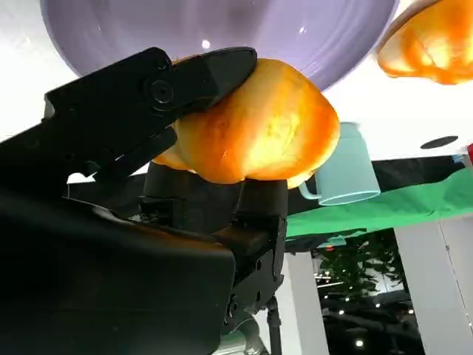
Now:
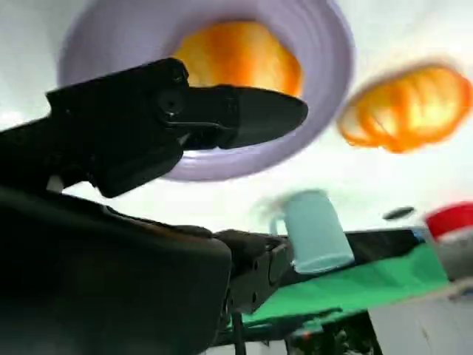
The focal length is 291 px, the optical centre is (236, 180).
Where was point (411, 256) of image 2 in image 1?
[446, 182]
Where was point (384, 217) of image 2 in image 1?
[423, 147]
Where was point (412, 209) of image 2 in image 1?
[456, 138]
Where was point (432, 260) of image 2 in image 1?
[470, 186]
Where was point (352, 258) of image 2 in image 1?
[379, 194]
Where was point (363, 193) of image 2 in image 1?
[401, 123]
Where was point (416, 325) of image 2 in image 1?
[441, 240]
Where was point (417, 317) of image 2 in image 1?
[443, 234]
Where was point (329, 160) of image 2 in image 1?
[363, 91]
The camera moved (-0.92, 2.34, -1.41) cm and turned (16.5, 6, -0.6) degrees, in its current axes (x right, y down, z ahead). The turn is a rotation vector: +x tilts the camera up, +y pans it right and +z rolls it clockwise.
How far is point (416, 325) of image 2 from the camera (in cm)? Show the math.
In image 1: (441, 240)
Lens distortion: small
With the camera's turn undone = (441, 240) rotated by (-16.5, -6, 0.6) degrees = (416, 330)
Shift in y = 330 - 325 = 5 px, too small to triangulate
Estimated depth ~ 206.1 cm
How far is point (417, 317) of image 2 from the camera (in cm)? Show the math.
In image 1: (443, 234)
Lens distortion: small
With the camera's turn undone = (443, 234) rotated by (-16.5, -6, 0.6) degrees = (417, 323)
Shift in y = 323 - 317 = 6 px, too small to triangulate
Estimated depth ~ 205.8 cm
